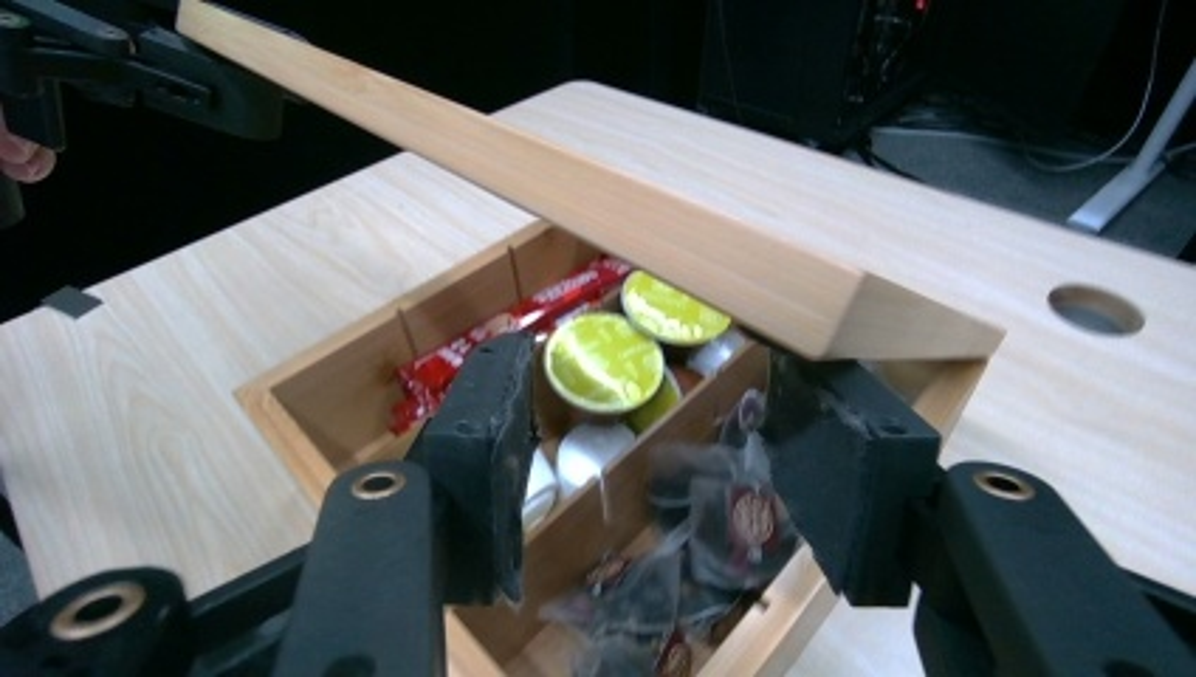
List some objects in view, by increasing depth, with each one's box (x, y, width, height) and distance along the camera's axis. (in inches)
red snack packet: [389, 257, 243, 177]; 11.5 in
wooden box: [237, 223, 747, 451]; 11.5 in

